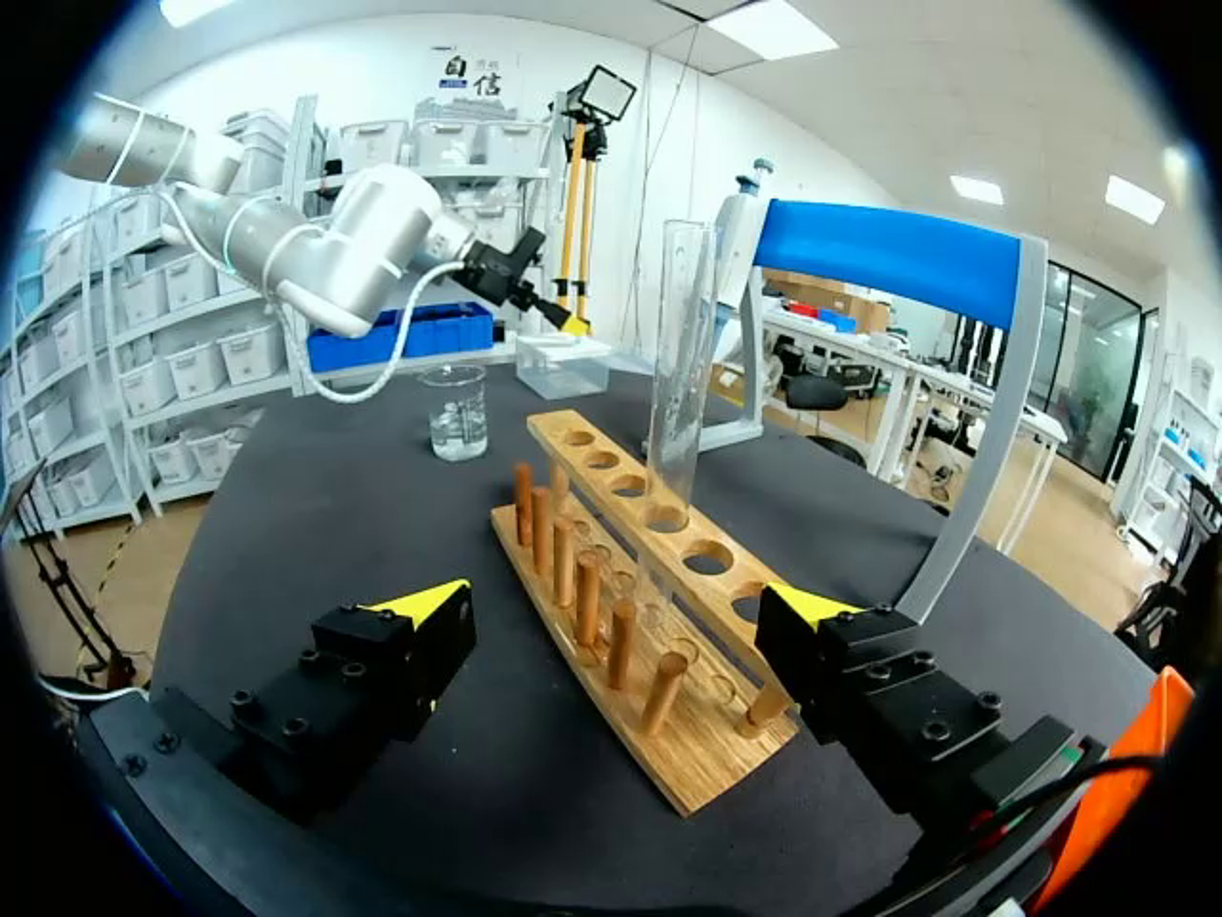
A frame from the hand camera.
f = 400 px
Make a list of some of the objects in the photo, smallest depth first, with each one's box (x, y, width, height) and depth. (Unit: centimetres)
1. wooden test tube rack: [491, 411, 305, 405], 14.8 cm
2. glass beaker: [420, 365, 67, 97], 35.0 cm
3. white storage bin: [412, 118, 67, 50], 121.8 cm
4. white storage bin: [483, 122, 65, 52], 137.6 cm
5. black chair: [787, 373, 78, 95], 143.1 cm
6. blue plastic crate: [307, 302, 186, 71], 153.5 cm

